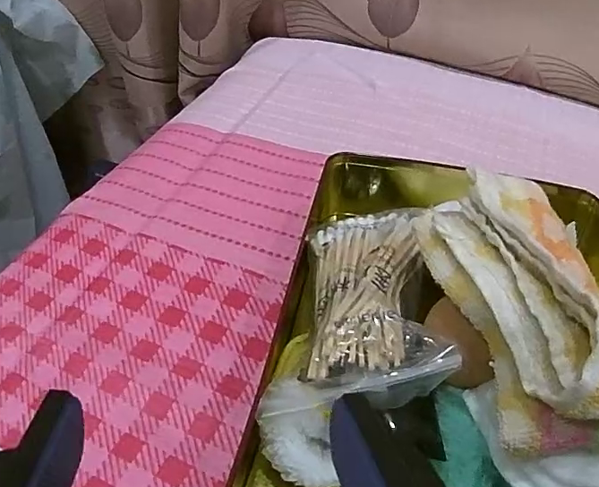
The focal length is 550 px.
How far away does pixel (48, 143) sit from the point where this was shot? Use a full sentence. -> From the viewpoint of this photo, pixel (48, 143) is 79.0 cm away.
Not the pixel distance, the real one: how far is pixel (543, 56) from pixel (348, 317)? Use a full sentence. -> Measured in 3D, the distance from pixel (543, 56) to pixel (348, 317) is 41.9 cm.
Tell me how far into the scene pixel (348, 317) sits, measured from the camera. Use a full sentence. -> The distance from the camera to pixel (348, 317) is 21.4 cm.
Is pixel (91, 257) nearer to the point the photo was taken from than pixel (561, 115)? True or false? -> true
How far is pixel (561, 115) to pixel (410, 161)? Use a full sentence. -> Pixel (561, 115) and pixel (410, 161) sit about 24.5 cm from each other.
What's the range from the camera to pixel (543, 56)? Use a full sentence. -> From the viewpoint of this photo, pixel (543, 56) is 49.2 cm away.
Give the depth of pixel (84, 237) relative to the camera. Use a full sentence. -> Looking through the camera, pixel (84, 237) is about 33.4 cm away.
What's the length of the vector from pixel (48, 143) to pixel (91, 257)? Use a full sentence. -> The Euclidean distance from pixel (48, 143) to pixel (91, 257) measures 56.1 cm.
